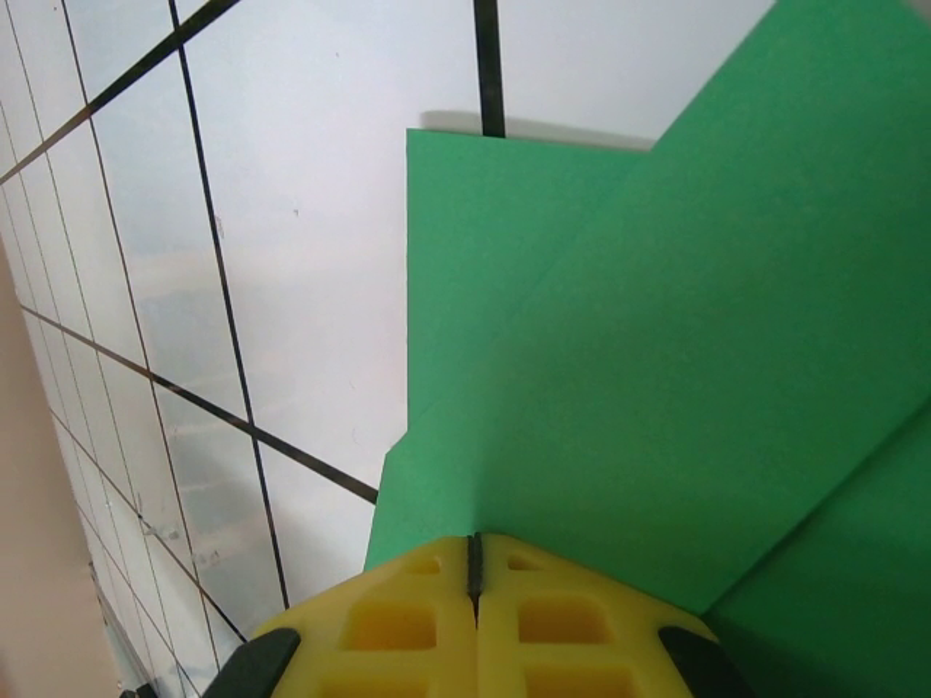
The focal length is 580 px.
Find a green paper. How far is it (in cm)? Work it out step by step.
Position in the image: (722, 345)
Opposite edges: (579, 234), (850, 472)
Span in the image = sqrt((850 - 579)**2 + (472 - 234)**2) = 361 px
True span ~ 3.6 cm
Distance = focal length * true span / span in the image = 580 * 3.6 / 361 = 5.8 cm
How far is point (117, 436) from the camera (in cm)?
32.0
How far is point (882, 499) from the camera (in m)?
0.052
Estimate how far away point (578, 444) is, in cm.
7.3
